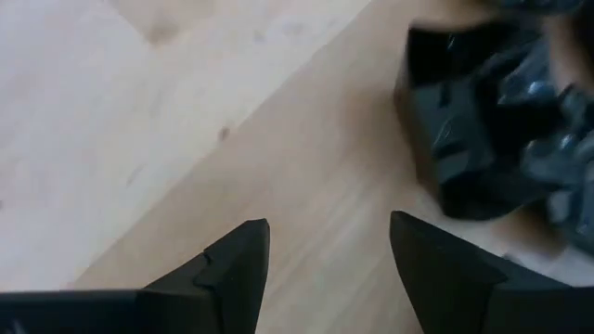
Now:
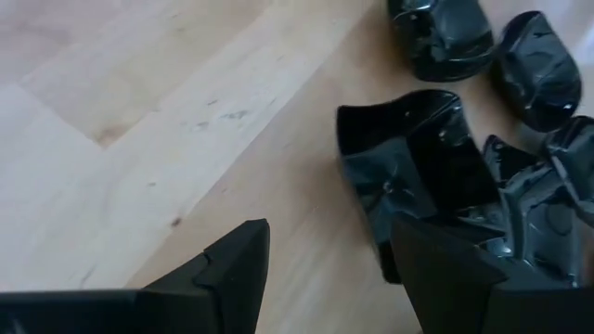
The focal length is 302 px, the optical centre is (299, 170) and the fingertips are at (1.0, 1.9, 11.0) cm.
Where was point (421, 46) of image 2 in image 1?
out of view
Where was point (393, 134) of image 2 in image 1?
[461, 68]
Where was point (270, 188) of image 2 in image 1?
[321, 114]
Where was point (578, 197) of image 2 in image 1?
out of view
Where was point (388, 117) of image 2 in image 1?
[460, 47]
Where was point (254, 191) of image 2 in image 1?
[304, 116]
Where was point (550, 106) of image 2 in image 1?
out of view
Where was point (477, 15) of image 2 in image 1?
out of view
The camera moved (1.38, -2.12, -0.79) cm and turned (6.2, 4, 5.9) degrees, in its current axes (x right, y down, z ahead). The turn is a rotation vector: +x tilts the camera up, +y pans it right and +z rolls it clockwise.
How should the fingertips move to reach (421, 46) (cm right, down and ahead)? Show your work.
In image 1: out of view, so can't triangulate
Estimated depth: about 18.2 cm
Right of the camera = (x - centre x) * depth / focal length = (421 - 299) * 18.2 / 302 = 7.4 cm
Down from the camera = (y - centre y) * depth / focal length = (46 - 170) * 18.2 / 302 = -7.5 cm
From the fingertips = (right, down, depth) - fingertips = (7.4, -7.5, 18.2) - (1.0, 1.9, 11.0) = (6.4, -9.4, 7.2) cm
If I closed now, would that point be between the fingertips? no
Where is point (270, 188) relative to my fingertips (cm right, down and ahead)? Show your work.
In image 1: (321, 114)
Lens distortion: small
Without the rotation = (321, 114) rotated by (-6.2, -4, -5.9) degrees = (296, 146)
Parallax in y = 146 - 188 = -42 px
Pixels from centre = 146 - 170 = -24 px
Depth = (focal length * move down - pixels from centre * move ahead) / parallax = (302 * (-2.12) - (-24) * (-0.79)) / (-42) = (-640.24 - 18.96) / (-42) = -659.2 / (-42) = 15.7 cm
Right of the camera = (x - centre x) * depth / focal length = (270 - 299) * 15.7 / 302 = -1.5 cm
Down from the camera = (y - centre y) * depth / focal length = (188 - 170) * 15.7 / 302 = 0.9 cm
From the fingertips = (right, down, depth) - fingertips = (-1.5, 0.9, 15.7) - (1.0, 1.9, 11.0) = (-2.5, -1.0, 4.7) cm
If I closed now, would that point be between the fingertips? no
